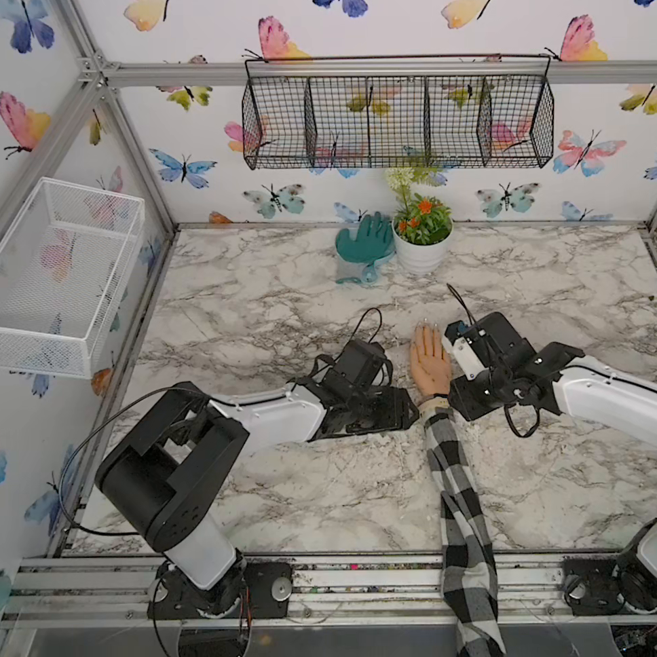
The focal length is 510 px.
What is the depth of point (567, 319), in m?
1.067
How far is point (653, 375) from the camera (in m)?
0.985
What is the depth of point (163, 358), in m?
1.009
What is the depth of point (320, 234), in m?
1.222
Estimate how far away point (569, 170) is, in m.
1.155
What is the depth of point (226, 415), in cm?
50.4
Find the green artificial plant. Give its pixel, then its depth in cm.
(423, 220), 100.1 cm
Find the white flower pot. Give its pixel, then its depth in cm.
(417, 259), 109.8 cm
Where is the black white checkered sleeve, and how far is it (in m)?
(468, 577), 0.708 m
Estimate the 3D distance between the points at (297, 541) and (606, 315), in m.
0.738
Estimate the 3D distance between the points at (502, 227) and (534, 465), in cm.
57.7
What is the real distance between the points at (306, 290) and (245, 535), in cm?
48.9
